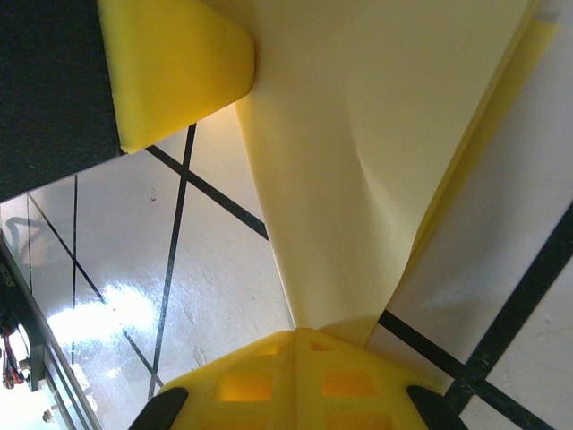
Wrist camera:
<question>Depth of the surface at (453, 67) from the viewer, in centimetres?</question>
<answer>~6.1 centimetres</answer>
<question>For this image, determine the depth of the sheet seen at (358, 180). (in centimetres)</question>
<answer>~7.6 centimetres</answer>
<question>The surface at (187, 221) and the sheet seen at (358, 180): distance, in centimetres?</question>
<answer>~7.1 centimetres</answer>
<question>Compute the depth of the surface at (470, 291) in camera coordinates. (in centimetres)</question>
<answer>~6.5 centimetres</answer>
